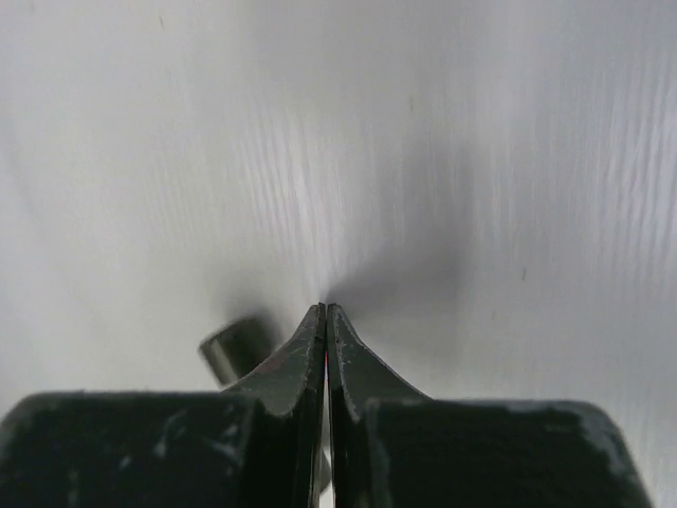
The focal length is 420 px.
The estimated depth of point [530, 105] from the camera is 106 mm.
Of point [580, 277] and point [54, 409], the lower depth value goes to point [54, 409].
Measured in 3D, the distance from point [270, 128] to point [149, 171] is 58 mm.
